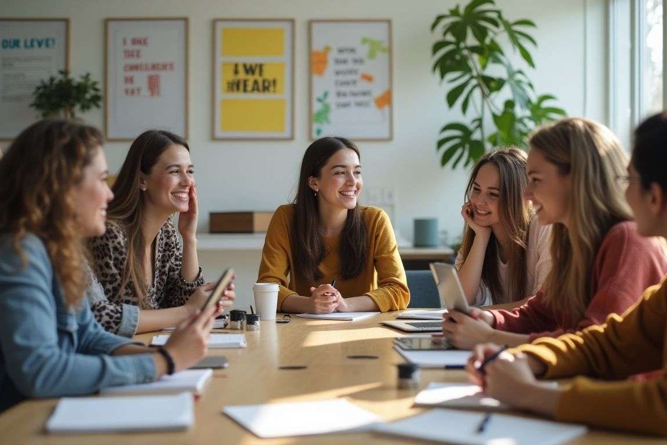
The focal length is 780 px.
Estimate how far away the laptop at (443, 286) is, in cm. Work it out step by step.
Opposite edges: (453, 265), (399, 330)
Actual span: about 20.5 cm
Apparent span = sqrt((453 - 399)^2 + (330 - 265)^2) = 85 px
Depth = focal length * actual span / apparent span = 780 * 20.5 / 85 = 188.1 cm
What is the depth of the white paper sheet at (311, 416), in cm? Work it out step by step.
Opposite edges: (237, 423), (373, 413)
Actual span: about 21.3 cm
Apparent span = sqrt((373 - 237)^2 + (423 - 413)^2) = 136 px
Depth = focal length * actual span / apparent span = 780 * 21.3 / 136 = 122.2 cm
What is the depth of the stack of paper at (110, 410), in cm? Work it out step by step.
Opposite edges: (47, 419), (194, 413)
Actual span: about 22.6 cm
Apparent span = sqrt((194 - 47)^2 + (419 - 413)^2) = 147 px
Depth = focal length * actual span / apparent span = 780 * 22.6 / 147 = 119.9 cm
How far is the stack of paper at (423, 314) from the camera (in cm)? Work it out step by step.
Opposite edges: (397, 314), (443, 314)
Actual span: about 15.1 cm
Apparent span = 443 - 397 = 46 px
Depth = focal length * actual span / apparent span = 780 * 15.1 / 46 = 256.0 cm
